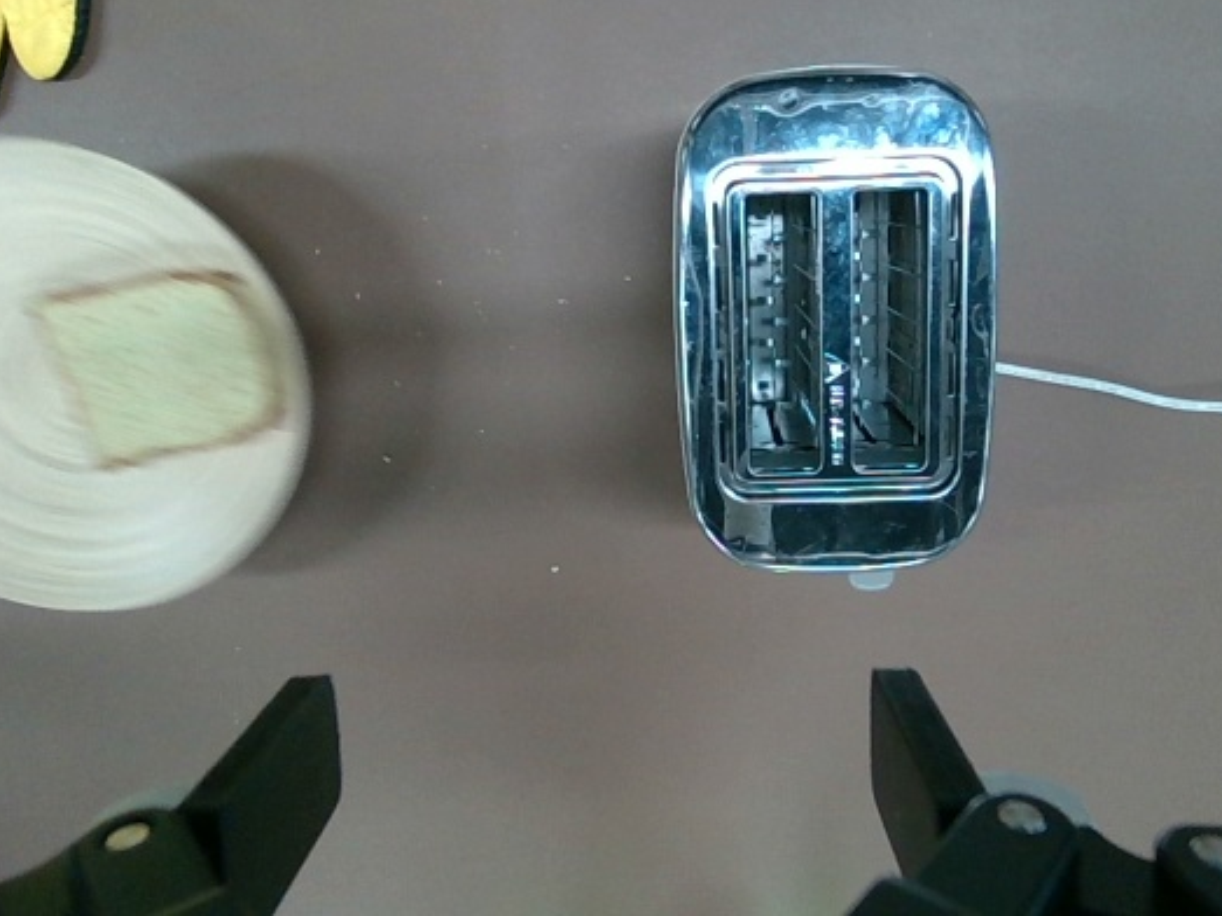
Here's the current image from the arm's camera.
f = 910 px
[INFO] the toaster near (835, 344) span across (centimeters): 15.4
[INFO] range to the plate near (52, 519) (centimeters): 63.4
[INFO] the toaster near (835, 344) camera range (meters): 0.442
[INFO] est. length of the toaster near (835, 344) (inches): 9.7
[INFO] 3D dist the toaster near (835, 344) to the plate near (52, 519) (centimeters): 56.4
